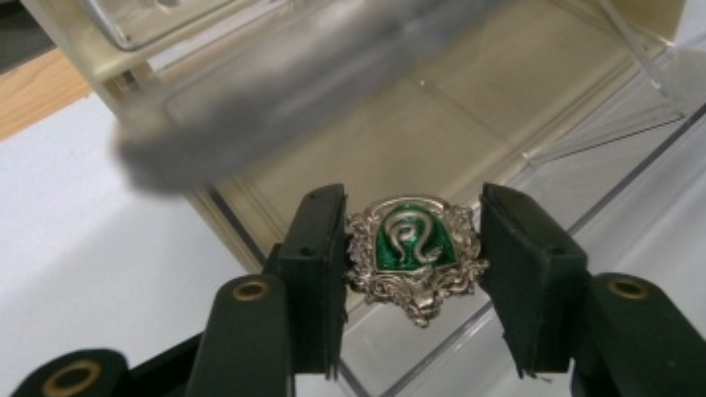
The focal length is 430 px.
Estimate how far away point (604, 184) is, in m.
0.208
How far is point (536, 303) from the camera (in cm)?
6.9
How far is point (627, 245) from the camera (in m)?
0.191
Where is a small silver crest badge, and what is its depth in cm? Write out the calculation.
Position in the image: (414, 243)
Opposite edges: (353, 261), (485, 261)
Size in pixels = 485 - 353 = 132 px
Actual size ≈ 2.7 cm
Distance from the camera = focal length * actual size / size in pixels = 430 * 2.7 / 132 = 8.8 cm
